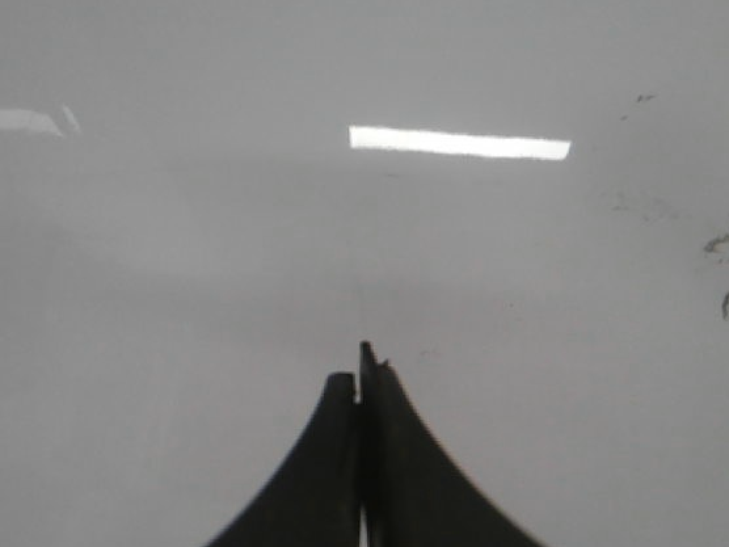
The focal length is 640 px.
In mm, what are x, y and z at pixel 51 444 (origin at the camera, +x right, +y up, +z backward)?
(-185, -100, -386)

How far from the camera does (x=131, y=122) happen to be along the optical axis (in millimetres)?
346

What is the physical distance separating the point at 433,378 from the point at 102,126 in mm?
228

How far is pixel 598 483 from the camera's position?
0.37m

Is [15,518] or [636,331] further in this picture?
[15,518]

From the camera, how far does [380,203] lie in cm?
34.7

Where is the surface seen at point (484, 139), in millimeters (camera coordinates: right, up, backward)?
(63, 70, -337)

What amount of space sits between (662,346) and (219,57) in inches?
11.08

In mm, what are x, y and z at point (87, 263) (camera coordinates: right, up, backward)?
(-157, 6, -364)

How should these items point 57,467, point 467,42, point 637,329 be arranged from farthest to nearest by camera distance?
point 57,467, point 637,329, point 467,42

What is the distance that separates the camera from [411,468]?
0.269 feet

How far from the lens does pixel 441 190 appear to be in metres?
0.34

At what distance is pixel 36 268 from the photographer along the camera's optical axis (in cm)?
36.7

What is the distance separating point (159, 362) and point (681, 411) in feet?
0.95

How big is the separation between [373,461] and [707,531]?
356 mm

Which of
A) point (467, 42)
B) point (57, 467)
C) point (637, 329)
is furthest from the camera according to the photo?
point (57, 467)

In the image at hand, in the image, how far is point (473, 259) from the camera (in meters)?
0.35

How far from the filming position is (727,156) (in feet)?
1.09

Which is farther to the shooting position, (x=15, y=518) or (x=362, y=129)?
(x=15, y=518)

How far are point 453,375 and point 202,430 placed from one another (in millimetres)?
148

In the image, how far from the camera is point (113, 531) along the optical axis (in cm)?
39.4

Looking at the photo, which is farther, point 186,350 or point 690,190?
point 186,350

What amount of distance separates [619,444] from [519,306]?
0.309 feet
